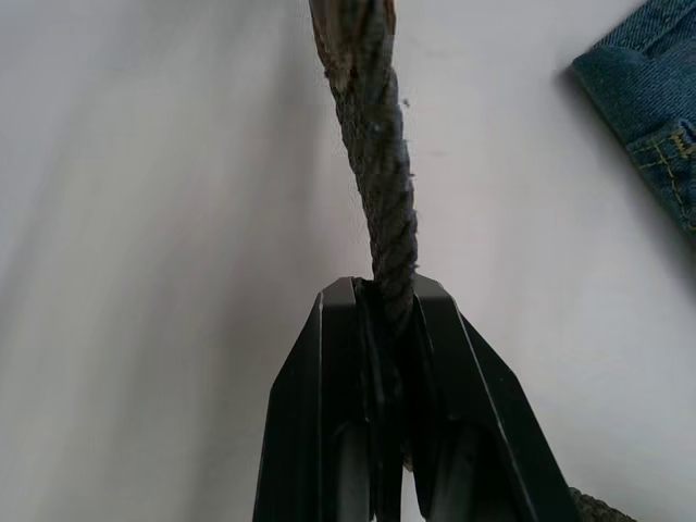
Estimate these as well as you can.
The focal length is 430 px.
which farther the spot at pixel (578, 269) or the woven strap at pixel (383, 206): spot at pixel (578, 269)
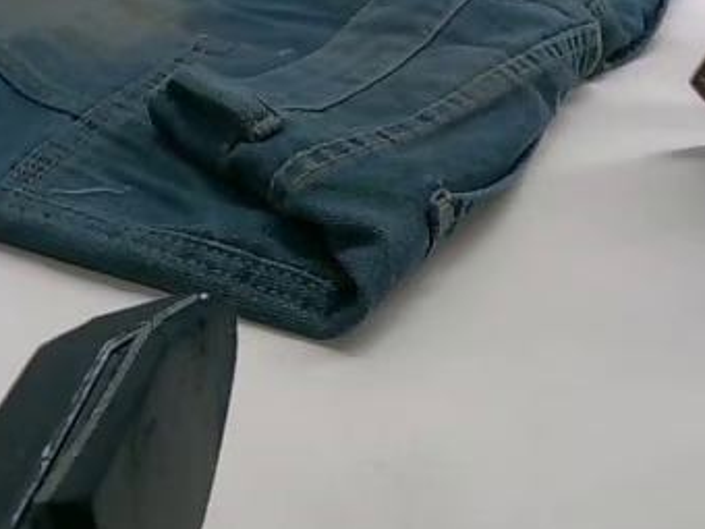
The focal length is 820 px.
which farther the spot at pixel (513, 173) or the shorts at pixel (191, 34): shorts at pixel (191, 34)
